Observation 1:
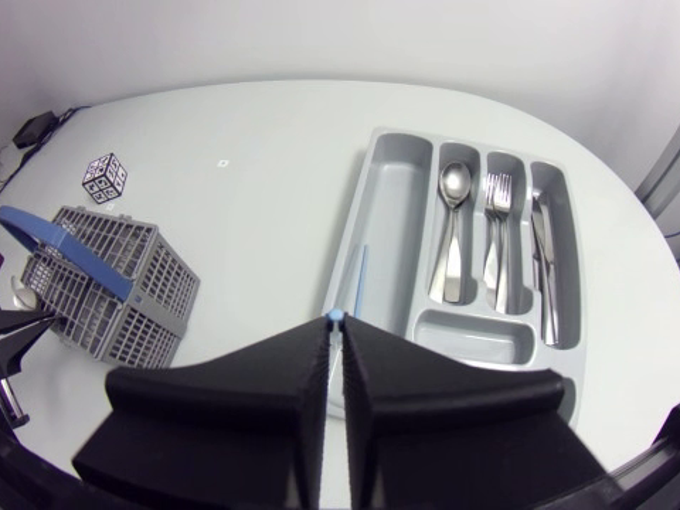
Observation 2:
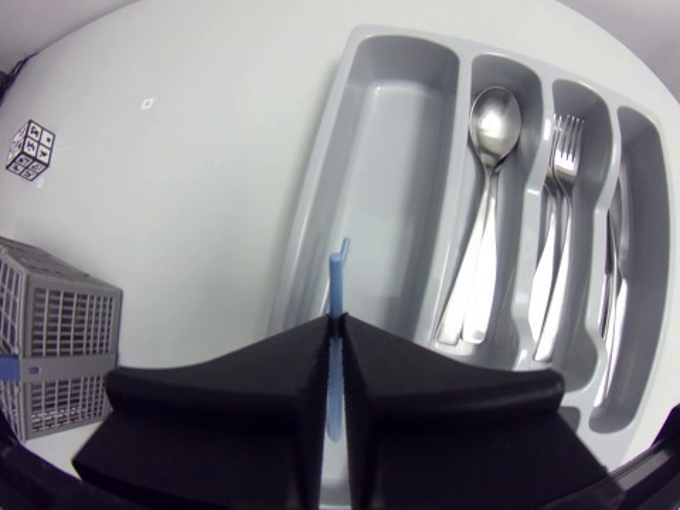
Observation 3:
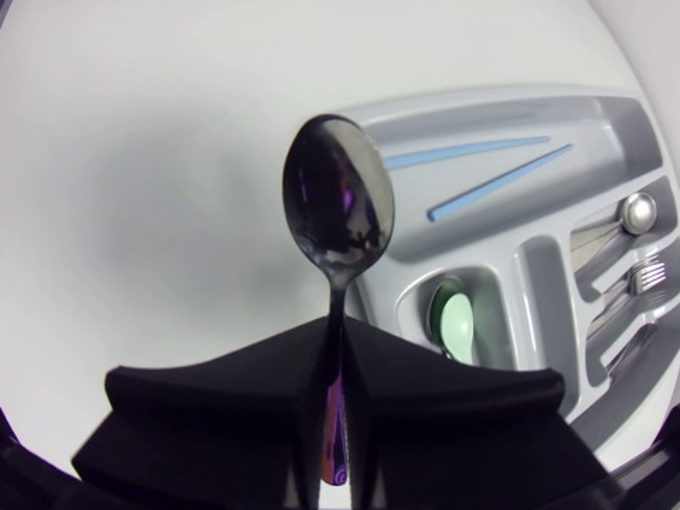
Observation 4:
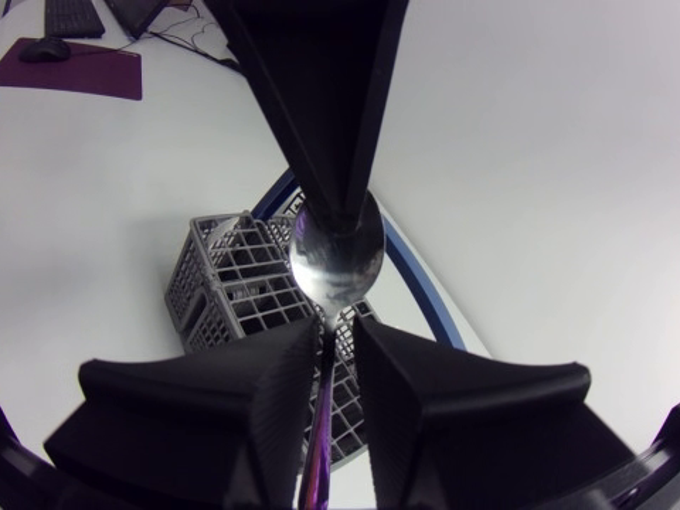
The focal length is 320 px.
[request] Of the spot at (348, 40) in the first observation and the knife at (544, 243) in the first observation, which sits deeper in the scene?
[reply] the spot at (348, 40) in the first observation
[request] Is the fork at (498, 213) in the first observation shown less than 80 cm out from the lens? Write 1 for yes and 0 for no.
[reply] 1
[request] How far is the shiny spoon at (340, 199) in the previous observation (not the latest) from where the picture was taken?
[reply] 8.5 cm
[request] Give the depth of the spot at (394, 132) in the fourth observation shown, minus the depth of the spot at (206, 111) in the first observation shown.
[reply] 20.5 cm
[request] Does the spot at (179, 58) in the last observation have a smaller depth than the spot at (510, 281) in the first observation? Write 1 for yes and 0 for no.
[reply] 0
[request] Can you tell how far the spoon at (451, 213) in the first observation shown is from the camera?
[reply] 39.8 cm
